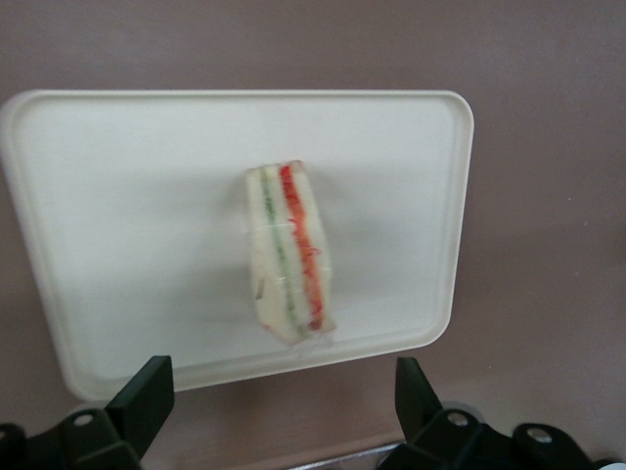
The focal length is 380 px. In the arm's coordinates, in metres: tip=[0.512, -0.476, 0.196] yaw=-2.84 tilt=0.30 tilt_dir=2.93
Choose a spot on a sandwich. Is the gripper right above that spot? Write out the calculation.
Sandwich: at (289, 255)
Spot straight below the gripper: (245, 236)
Error right in the image ≈ 0.028 m
Error up in the image ≈ 0.000 m
Image right, in the arm's axes = (cos(yaw), sin(yaw)) = (cos(-2.84), sin(-2.84)) = (-0.955, -0.297)
Image up, in the arm's axes = (-sin(yaw), cos(yaw)) = (0.297, -0.955)
Move = error right × image right + error up × image up = 0.028 × (-0.955, -0.297) + 0.000 × (0.297, -0.955) = (-0.027, -0.008) m
Goal = tip + move = (0.512, -0.476) + (-0.027, -0.008) = (0.485, -0.484) m
Distance to move = √((-0.027)² + (-0.008)²) = 0.028 m
Lined up (within 0.02 m)? 0.028 ≥ 0.02, so no
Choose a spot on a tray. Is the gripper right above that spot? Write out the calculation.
Tray: at (127, 196)
Spot straight below the gripper: (245, 236)
Error right in the image ≈ -0.090 m
Error up in the image ≈ 0.043 m
Image right, in the arm's axes = (cos(yaw), sin(yaw)) = (cos(-2.84), sin(-2.84)) = (-0.955, -0.297)
Image up, in the arm's axes = (-sin(yaw), cos(yaw)) = (0.297, -0.955)
Move = error right × image right + error up × image up = -0.090 × (-0.955, -0.297) + 0.043 × (0.297, -0.955) = (0.099, -0.014) m
Goal = tip + move = (0.512, -0.476) + (0.099, -0.014) = (0.611, -0.490) m
Distance to move = √(0.099² + (-0.014)²) = 0.100 m
Lined up (within 0.02 m)? 0.100 ≥ 0.02, so no
